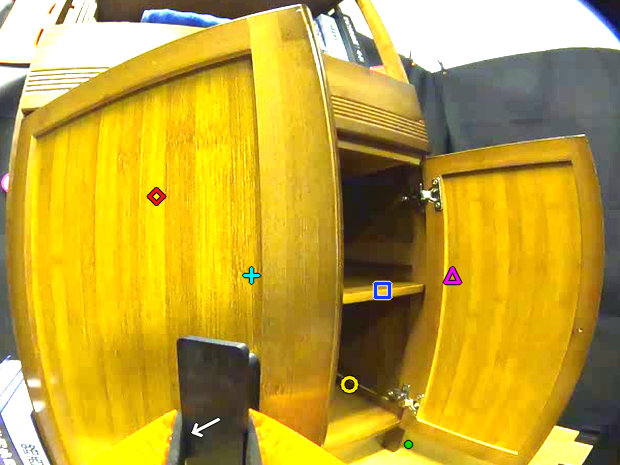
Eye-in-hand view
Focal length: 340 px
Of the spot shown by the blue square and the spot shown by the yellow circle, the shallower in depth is the spot shown by the blue square.
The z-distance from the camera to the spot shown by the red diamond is 15.3 centimeters.
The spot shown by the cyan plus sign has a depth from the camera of 14.0 centimeters.
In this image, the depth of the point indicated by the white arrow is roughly 10.1 centimeters.
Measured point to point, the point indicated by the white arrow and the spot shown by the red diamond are 12.7 centimeters apart.
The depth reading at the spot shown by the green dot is 51.5 centimeters.
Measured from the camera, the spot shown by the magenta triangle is 44.5 centimeters away.
